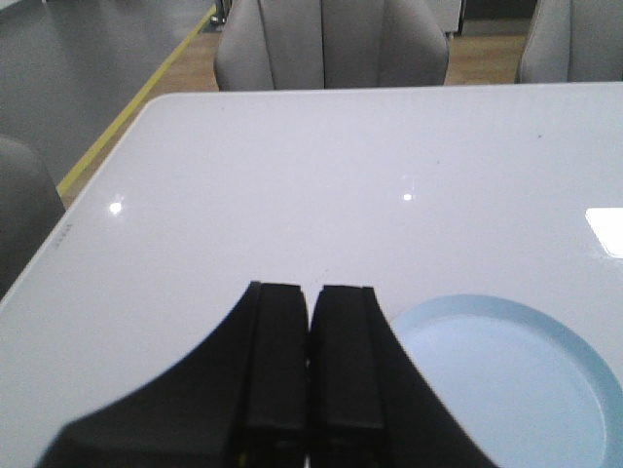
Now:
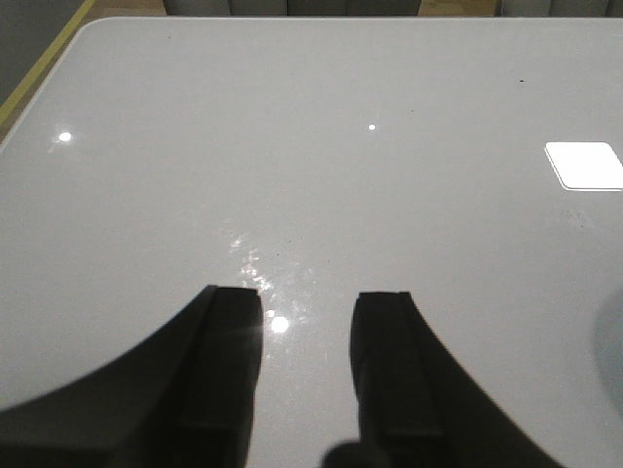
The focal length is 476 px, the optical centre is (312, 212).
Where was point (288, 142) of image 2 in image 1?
[326, 191]
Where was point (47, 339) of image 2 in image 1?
[117, 355]
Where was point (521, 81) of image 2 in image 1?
[541, 134]
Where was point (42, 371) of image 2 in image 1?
[113, 381]
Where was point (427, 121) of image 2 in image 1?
[453, 170]
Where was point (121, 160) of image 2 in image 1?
[180, 208]
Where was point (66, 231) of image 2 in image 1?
[134, 266]
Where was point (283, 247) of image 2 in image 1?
[323, 277]
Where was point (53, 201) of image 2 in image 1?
[123, 242]
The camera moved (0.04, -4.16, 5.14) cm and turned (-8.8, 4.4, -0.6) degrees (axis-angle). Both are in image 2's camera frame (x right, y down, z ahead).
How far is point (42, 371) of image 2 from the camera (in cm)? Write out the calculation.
Match in image 1: (113, 381)
Lens distortion: small
With the camera's turn undone = (113, 381) rotated by (8.8, -4.4, 0.6) degrees = (77, 305)
Disparity in y = 305 − 371 = -66 px
Pixels from centre = 305 − 212 = 93 px
Depth = (focal length × move down − pixels from centre × move ahead) / disparity = (476 × (-4.16) − 93 × 5.14) / (-66) = (-1980.16 − 478.02) / (-66) = -2458.18 / (-66) = 37.2 cm
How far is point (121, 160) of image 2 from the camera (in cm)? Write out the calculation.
Match in image 1: (180, 208)
Lens distortion: small
With the camera's turn undone = (180, 208) rotated by (8.8, -4.4, 0.6) degrees = (138, 131)
Disparity in y = 131 − 160 = -29 px
Pixels from centre = 131 − 212 = -81 px
Depth = (focal length × move down − pixels from centre × move ahead) / disparity = (476 × (-4.16) − (-81) × 5.14) / (-29) = (-1980.16 − (-416.34)) / (-29) = -1563.82 / (-29) = 53.9 cm
